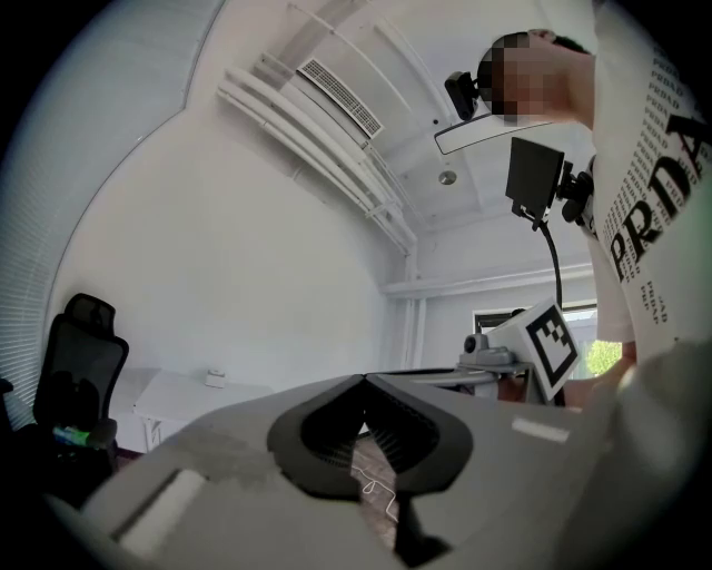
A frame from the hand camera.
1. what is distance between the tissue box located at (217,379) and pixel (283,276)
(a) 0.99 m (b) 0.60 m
a
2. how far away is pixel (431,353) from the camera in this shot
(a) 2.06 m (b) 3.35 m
a
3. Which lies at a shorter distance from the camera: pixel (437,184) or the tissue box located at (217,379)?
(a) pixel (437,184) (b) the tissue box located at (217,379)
b
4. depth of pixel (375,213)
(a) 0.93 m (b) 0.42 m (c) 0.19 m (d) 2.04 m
d
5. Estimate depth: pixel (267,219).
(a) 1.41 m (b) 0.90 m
a
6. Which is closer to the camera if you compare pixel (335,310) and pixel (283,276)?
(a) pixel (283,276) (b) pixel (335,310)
a
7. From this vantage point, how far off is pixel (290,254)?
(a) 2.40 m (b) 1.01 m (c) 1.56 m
c
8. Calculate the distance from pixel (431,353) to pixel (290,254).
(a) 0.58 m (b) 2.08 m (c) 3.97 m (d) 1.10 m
b
